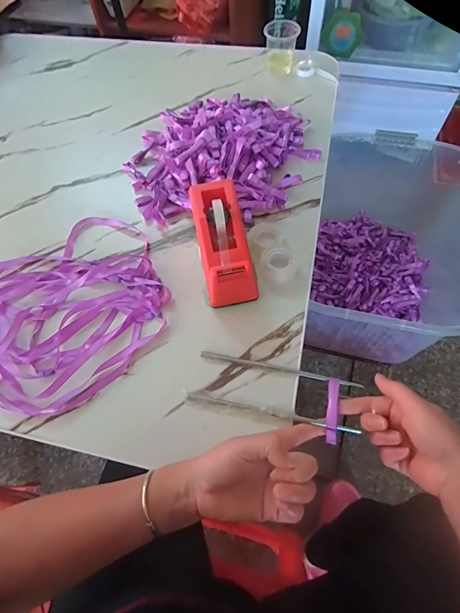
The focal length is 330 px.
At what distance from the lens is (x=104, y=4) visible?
54.95 inches

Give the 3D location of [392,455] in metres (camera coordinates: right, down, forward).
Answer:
(0.158, 0.146, 0.322)

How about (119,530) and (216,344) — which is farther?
(216,344)

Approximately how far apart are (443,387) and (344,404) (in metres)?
0.938

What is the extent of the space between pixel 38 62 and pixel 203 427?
853 mm

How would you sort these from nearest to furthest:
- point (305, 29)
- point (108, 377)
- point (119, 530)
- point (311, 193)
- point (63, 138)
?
point (119, 530), point (108, 377), point (311, 193), point (63, 138), point (305, 29)

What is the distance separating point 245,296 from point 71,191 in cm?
35.2

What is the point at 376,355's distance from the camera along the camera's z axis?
0.735 meters

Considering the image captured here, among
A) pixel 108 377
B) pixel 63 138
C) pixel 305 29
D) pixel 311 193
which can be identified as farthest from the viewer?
pixel 305 29

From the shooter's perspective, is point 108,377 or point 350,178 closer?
point 108,377

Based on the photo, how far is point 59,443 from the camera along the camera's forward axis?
36.2cm

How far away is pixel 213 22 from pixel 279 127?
1.182 meters

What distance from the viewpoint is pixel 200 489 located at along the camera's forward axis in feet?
0.950

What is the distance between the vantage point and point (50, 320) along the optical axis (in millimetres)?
419

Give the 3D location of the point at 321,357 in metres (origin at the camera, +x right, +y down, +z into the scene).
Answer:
(0.321, 0.181, 1.162)

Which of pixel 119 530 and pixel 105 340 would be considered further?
pixel 105 340

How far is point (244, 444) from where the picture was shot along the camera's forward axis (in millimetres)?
289

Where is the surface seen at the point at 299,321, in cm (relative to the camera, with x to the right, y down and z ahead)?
(8.4, 1.9, 40.1)

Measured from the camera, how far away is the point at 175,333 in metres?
0.402

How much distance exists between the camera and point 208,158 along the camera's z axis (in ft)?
1.610

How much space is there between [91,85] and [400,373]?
1.168m

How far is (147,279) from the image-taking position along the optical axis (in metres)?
0.431

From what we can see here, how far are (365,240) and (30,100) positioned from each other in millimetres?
841
